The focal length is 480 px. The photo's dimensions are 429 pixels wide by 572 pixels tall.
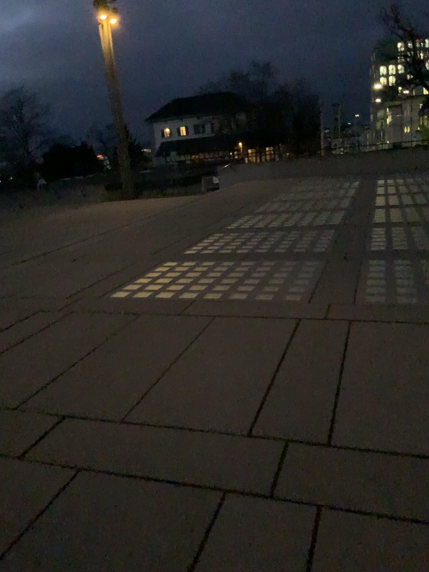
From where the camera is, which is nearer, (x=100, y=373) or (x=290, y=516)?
(x=290, y=516)

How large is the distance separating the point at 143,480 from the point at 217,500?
381mm

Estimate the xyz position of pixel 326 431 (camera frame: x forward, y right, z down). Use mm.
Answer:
(2383, 564, 758)

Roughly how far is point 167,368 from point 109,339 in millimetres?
823

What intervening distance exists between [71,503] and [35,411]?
0.95 metres

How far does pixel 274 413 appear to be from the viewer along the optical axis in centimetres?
259

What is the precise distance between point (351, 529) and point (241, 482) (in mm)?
503

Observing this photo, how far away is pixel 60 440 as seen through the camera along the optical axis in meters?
2.56

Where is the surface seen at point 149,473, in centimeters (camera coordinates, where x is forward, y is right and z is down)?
(222, -30, 91)

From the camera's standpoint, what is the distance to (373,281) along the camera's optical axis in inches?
184

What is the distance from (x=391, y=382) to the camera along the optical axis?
2777 mm

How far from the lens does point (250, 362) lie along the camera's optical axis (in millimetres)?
3273

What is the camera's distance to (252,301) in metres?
4.51

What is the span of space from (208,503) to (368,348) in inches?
67.5

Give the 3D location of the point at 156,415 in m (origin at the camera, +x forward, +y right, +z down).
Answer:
(2.70, -0.32, 0.77)

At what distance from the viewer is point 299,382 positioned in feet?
9.54

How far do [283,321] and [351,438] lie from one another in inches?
65.9

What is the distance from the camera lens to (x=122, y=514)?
1.99 m

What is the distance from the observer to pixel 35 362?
3615 millimetres
